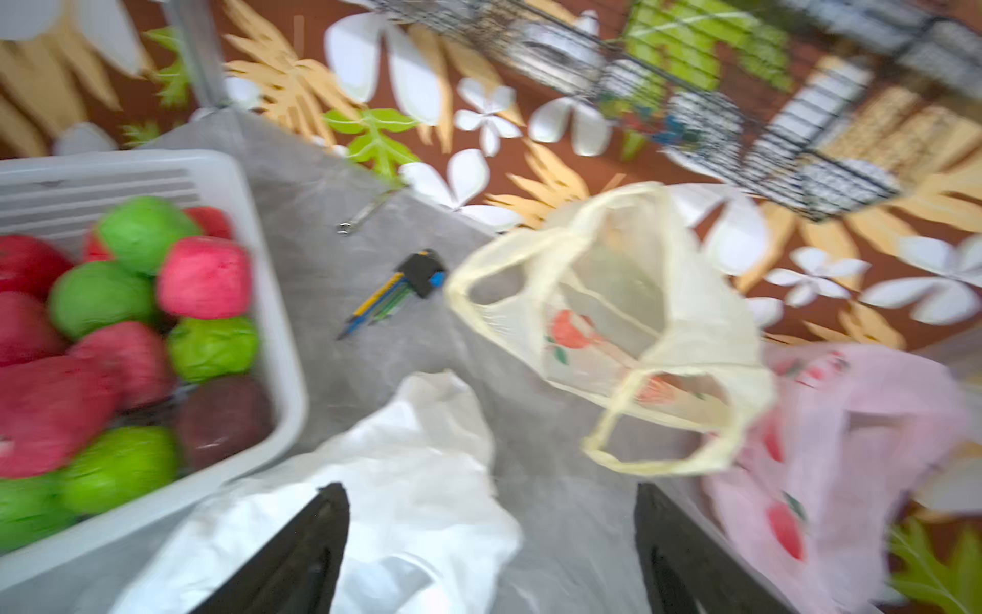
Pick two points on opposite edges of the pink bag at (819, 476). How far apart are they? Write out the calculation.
True size ≈ 26.7 cm
Endpoints: (766, 576), (888, 349)
Size in the image = sqrt((888 - 766)^2 + (576 - 349)^2) = 258 px
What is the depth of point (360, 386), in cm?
40.0
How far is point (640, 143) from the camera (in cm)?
44.7
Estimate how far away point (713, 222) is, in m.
0.479
